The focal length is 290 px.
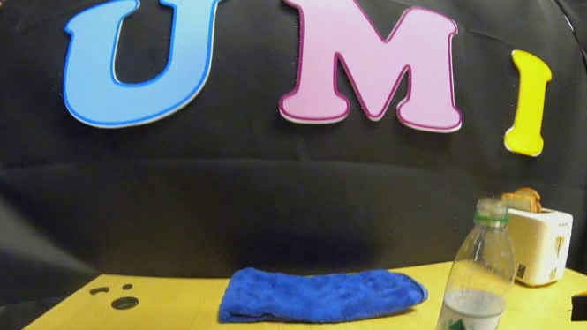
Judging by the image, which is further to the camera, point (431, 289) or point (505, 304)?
point (431, 289)

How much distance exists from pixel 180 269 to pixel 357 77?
547 mm

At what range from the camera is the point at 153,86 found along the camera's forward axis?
42.1 cm

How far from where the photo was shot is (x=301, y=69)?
465 millimetres

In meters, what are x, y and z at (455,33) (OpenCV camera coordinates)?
(0.333, -0.344, 0.476)

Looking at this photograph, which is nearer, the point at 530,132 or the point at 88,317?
the point at 88,317

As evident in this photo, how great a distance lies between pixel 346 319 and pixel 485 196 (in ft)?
1.480

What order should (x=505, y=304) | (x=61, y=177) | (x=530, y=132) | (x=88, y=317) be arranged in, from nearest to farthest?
1. (x=505, y=304)
2. (x=88, y=317)
3. (x=61, y=177)
4. (x=530, y=132)

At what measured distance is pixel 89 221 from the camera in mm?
466

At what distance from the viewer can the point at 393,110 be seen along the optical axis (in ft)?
1.624

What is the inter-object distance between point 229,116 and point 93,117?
0.243 m

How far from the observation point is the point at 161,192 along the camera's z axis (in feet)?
1.563

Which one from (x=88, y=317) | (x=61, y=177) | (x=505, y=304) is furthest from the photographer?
(x=61, y=177)

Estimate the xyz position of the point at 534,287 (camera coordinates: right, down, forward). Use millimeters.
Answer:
(513, 253, 381)

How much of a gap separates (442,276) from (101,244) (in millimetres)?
744

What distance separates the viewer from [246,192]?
1.627ft

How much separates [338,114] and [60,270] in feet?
2.373

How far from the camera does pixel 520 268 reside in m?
0.420

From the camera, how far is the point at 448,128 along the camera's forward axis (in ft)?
1.651

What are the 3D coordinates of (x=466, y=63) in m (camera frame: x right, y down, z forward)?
(0.356, -0.267, 0.488)

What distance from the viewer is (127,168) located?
454 mm

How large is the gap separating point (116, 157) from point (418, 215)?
59.9 centimetres
